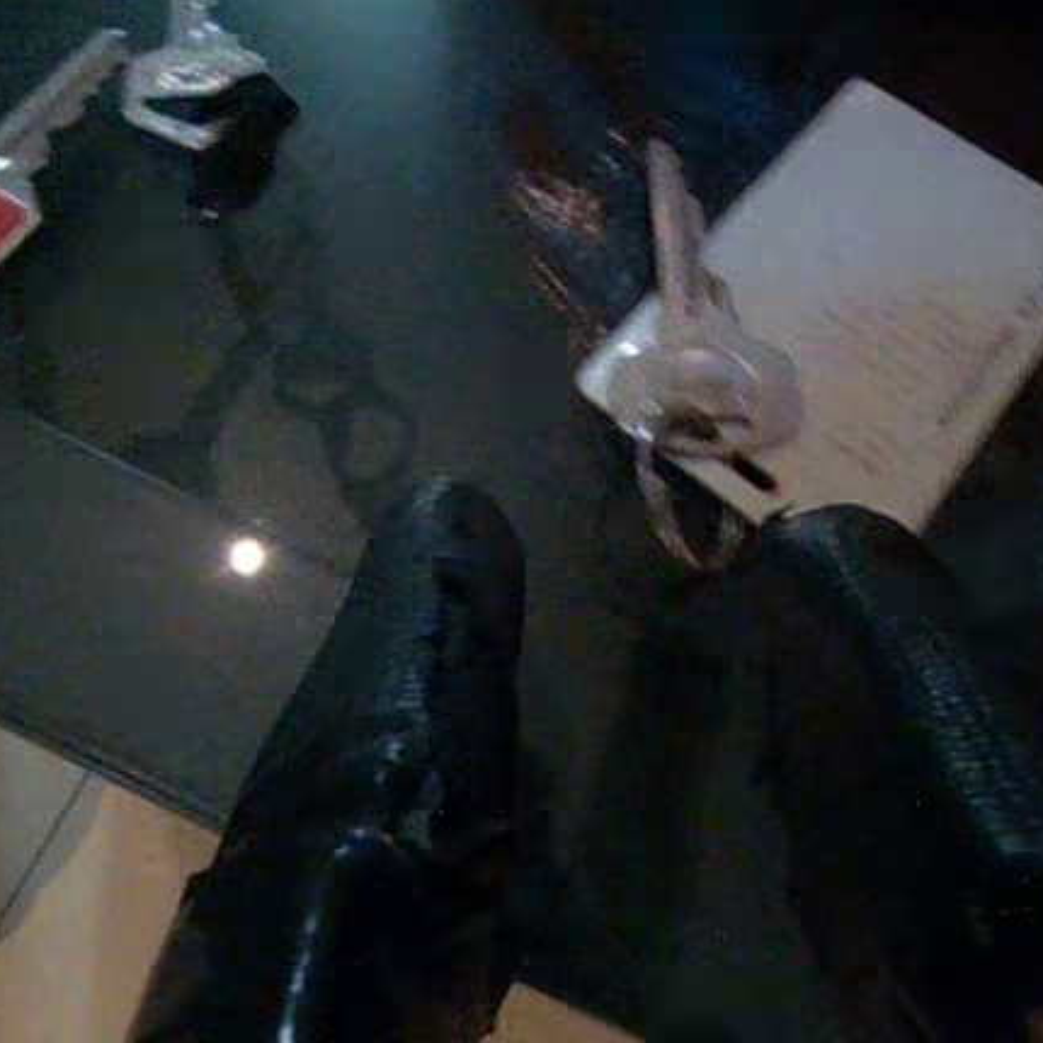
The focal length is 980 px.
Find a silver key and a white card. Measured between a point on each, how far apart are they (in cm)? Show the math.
Silver key: at (204, 59), depth ≈ 15.9 cm
White card: at (915, 272), depth ≈ 16.2 cm
Gap across the image ≈ 12.1 cm
Depth gap = 16.2 − 15.9 = 0.3 cm
Straight-line distance = √(gap across the image² + depth gap²) = √(12.1² + 0.3²) = 12.1 cm
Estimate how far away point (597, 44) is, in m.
0.173
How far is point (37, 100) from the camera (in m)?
0.152
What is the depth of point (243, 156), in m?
0.146
